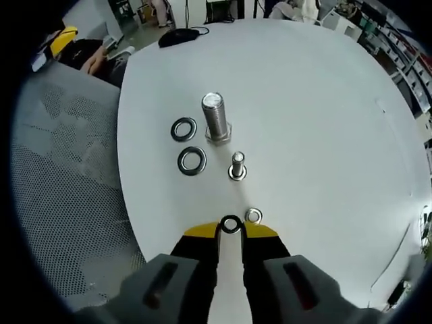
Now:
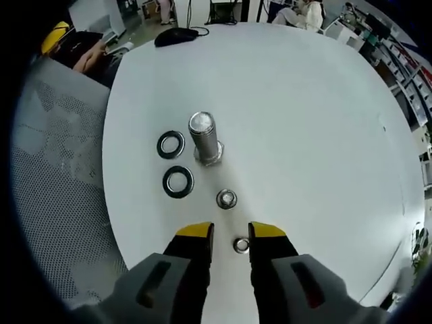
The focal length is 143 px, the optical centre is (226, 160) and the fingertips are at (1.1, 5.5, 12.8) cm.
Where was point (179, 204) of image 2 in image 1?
[194, 183]
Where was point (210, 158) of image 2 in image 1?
[220, 136]
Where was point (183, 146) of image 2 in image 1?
[195, 129]
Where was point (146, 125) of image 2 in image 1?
[157, 113]
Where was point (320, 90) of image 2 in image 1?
[317, 76]
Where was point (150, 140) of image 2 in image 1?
[163, 126]
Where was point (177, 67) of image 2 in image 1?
[183, 64]
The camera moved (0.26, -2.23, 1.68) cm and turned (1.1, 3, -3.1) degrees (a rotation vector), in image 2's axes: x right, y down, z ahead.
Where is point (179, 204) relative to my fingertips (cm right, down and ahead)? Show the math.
Same point in image 1: (194, 183)
Lens distortion: too large to triangulate
Depth by eye: about 14.1 cm
Right of the camera: about -4.9 cm
Down from the camera: about 4.7 cm
Offset = (right, down, depth) - fingertips = (-4.9, 4.7, 14.1) - (1.1, 5.5, 12.8) = (-6.0, -0.8, 1.3) cm
Would closing now pinch that exact spot? no
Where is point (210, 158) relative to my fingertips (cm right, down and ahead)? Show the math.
Same point in image 1: (220, 136)
Lens distortion: small
Without the rotation = (220, 136) rotated by (-1.1, -3, 3.1) degrees = (214, 138)
Parallax in y = 138 - 158 = -20 px
Pixels from centre = 138 - 160 = -22 px
Depth = (focal length * move down - pixels from centre * move ahead) / parallax = (143 * (-2.23) - (-22) * 1.68) / (-20) = (-318.89 - (-36.96)) / (-20) = -281.93 / (-20) = 14.1 cm
Right of the camera = (x - centre x) * depth / focal length = (210 - 226) * 14.1 / 143 = -1.6 cm
Down from the camera = (y - centre y) * depth / focal length = (158 - 160) * 14.1 / 143 = -0.2 cm
Offset = (right, down, depth) - fingertips = (-1.6, -0.2, 14.1) - (1.1, 5.5, 12.8) = (-2.7, -5.7, 1.3) cm
Would closing now pinch that exact spot? no
